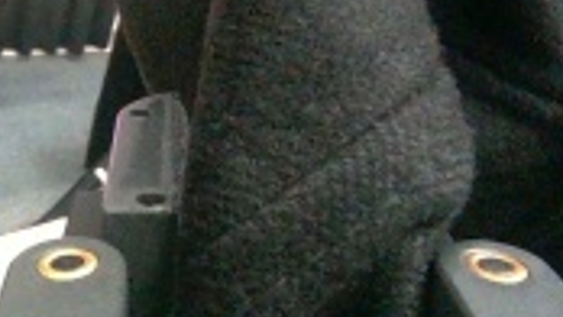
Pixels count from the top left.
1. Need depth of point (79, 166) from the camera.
Looks like 2.06 m.
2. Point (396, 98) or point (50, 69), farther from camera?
I'd go with point (50, 69).
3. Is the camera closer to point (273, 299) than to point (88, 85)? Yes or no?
Yes
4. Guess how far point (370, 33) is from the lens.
0.08 m, roughly.
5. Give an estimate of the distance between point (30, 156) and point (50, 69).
Just about 0.75 m.
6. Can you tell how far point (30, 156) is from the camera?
Estimated at 2.01 m.
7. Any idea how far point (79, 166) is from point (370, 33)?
The distance is about 2.07 m.
